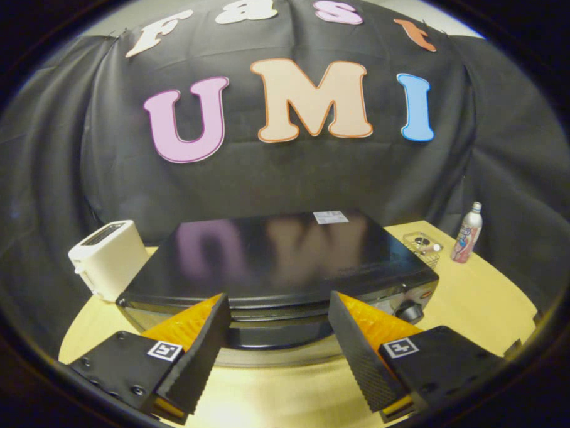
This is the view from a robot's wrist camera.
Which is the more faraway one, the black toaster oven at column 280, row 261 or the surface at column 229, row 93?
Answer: The surface at column 229, row 93
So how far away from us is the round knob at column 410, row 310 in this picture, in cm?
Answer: 15.6 centimetres
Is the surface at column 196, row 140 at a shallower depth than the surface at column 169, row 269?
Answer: Nope
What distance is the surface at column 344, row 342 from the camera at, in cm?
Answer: 9.4 centimetres
